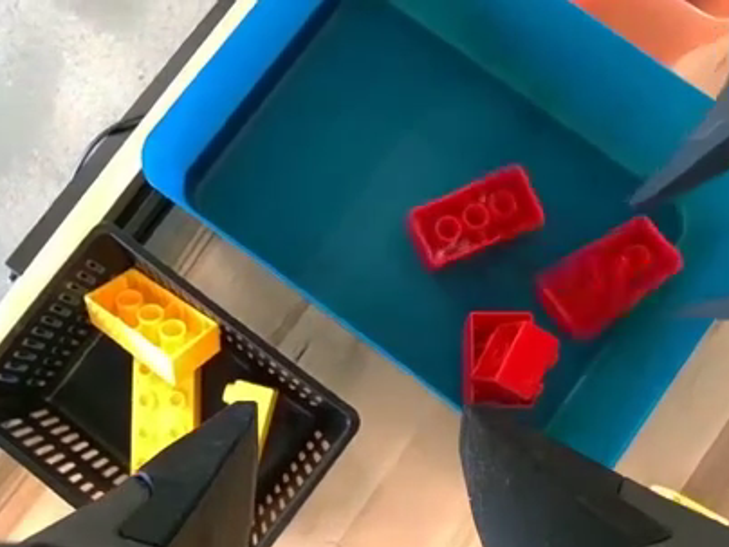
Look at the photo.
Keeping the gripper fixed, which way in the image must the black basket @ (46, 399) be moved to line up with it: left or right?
Right

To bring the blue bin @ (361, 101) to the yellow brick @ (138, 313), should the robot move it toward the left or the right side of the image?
Left

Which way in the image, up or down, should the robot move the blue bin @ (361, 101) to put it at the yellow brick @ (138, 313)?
Down

